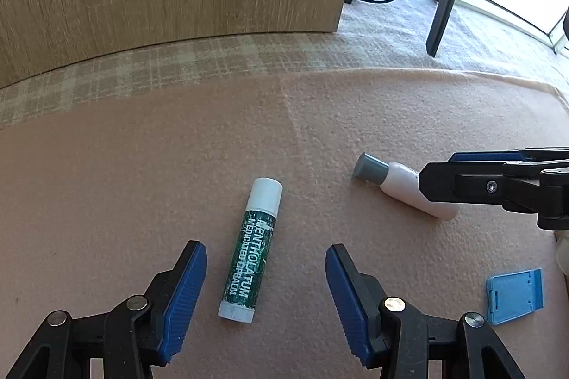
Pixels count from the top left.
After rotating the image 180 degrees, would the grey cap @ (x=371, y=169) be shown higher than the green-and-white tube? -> No.
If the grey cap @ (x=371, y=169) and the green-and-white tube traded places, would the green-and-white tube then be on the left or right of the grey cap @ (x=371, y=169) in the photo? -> Right.
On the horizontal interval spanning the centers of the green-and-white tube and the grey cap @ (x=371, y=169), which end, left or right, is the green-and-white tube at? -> Left.
